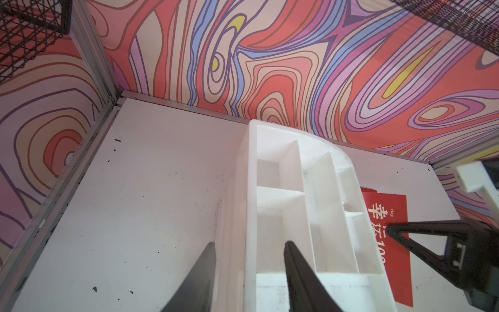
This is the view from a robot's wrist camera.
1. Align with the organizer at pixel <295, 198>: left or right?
Compared with the jaws, the organizer at pixel <295, 198> is off to the right.
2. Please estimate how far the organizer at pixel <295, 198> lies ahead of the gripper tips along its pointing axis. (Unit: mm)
Moving straight along its axis, the tool tip reaches the level of the organizer at pixel <295, 198> after 79 mm.
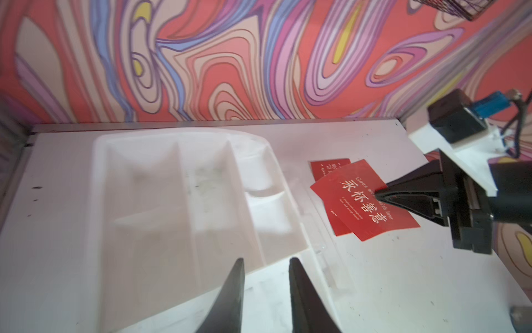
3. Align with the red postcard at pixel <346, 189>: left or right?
Compared with the jaws, the red postcard at pixel <346, 189> is off to the right.
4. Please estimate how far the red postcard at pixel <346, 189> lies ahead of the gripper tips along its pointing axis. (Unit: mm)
Moving straight along its axis, the tool tip reaches the level of the red postcard at pixel <346, 189> after 177 mm.
